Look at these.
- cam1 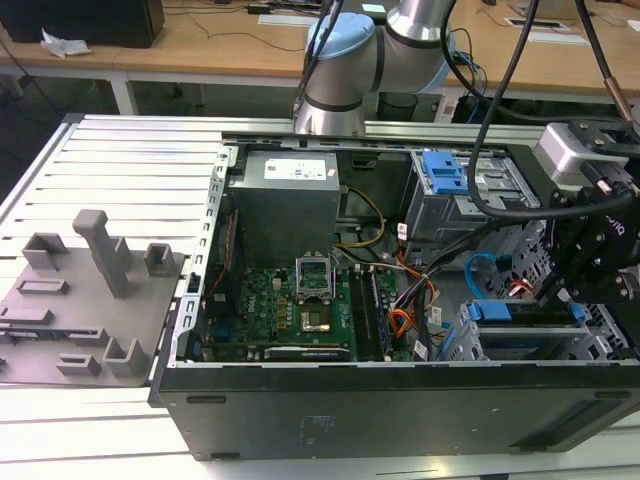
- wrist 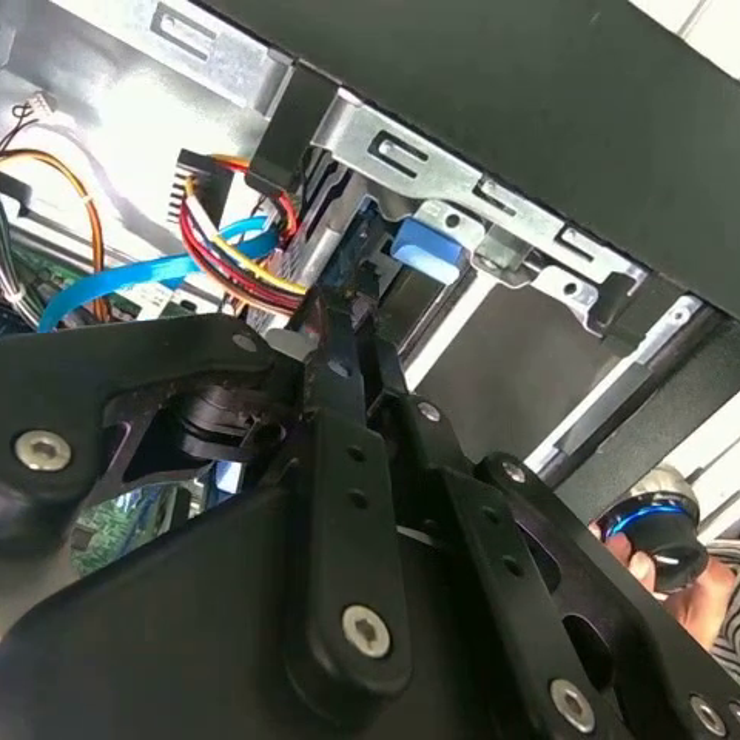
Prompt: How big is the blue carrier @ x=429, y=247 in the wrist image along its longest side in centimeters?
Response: 1.7 centimetres

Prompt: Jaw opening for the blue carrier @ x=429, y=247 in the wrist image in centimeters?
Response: 1.0 centimetres

